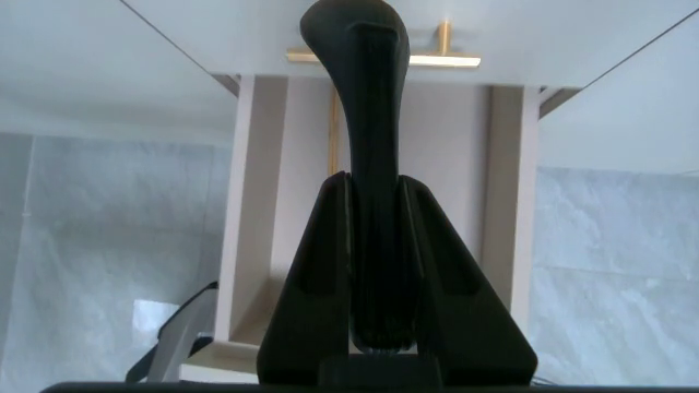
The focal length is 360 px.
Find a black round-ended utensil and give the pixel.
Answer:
(355, 44)

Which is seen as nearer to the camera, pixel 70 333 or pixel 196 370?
pixel 196 370

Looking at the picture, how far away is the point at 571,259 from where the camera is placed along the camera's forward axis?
2.907ft

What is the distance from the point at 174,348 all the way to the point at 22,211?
0.74 metres

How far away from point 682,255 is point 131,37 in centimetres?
117.6

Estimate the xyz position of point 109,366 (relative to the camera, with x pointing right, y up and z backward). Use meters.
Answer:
(-0.708, -0.510, -1.050)

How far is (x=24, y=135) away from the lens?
1.03m

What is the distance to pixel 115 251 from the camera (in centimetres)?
105.1

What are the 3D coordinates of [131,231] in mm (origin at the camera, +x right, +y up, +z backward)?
(-639, -109, -1046)

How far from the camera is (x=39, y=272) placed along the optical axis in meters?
1.08

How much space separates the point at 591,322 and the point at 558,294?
4.11 inches

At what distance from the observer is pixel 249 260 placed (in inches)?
18.42

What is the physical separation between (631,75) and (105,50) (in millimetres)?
564

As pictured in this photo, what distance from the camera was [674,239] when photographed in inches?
33.50

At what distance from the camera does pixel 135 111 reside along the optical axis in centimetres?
65.9

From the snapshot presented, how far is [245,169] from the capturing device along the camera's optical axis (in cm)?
43.6

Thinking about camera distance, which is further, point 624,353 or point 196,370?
point 624,353

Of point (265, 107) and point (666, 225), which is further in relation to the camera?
point (666, 225)
